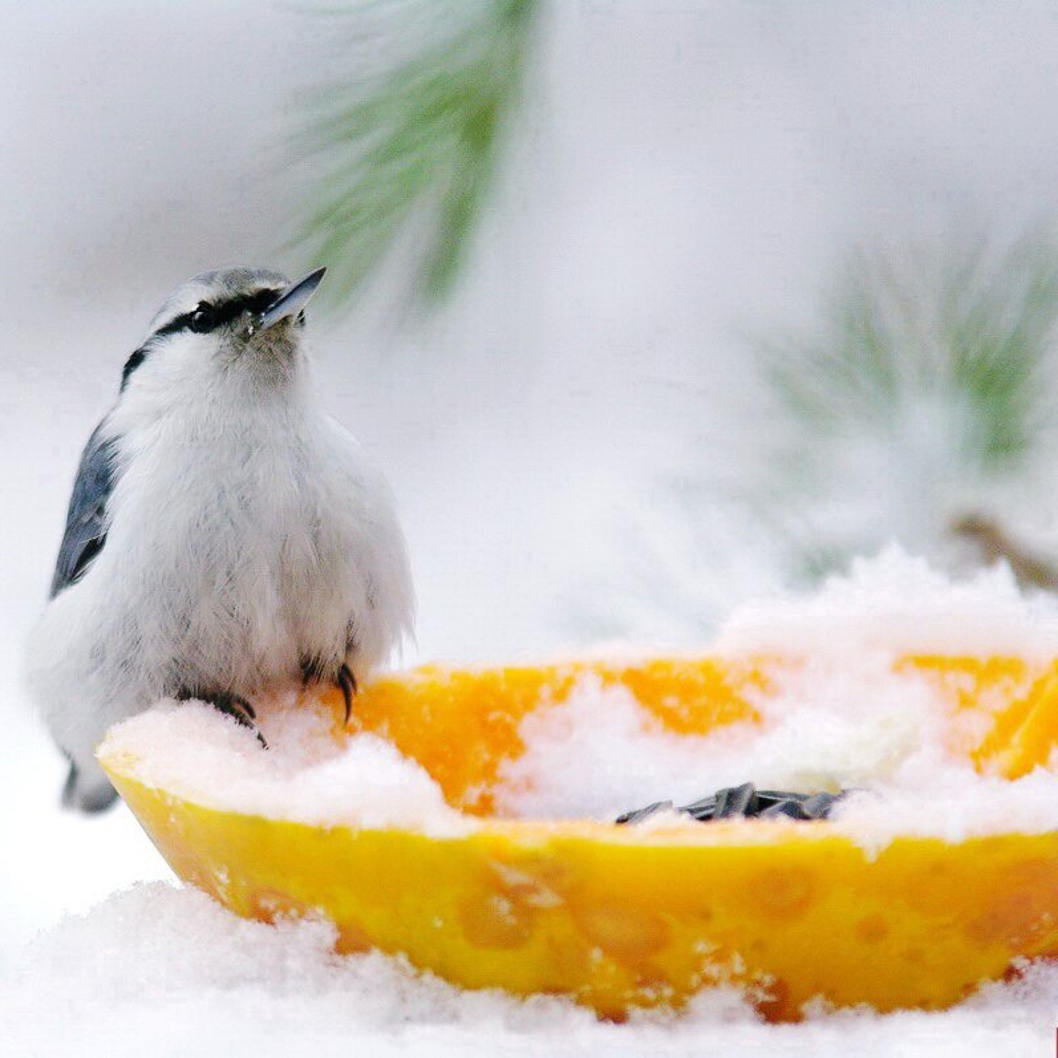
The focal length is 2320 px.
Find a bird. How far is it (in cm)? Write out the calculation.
Pixel: (215, 531)
Opposite edges: (105, 809), (311, 272)
Span in the image = sqrt((311 - 105)^2 + (809 - 272)^2) = 575 px
Actual span: about 12.0 cm
Depth = focal length * actual span / span in the image = 2320 * 12.0 / 575 = 48.4 cm
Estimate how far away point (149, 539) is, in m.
0.476
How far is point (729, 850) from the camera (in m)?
0.337
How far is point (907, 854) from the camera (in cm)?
33.7
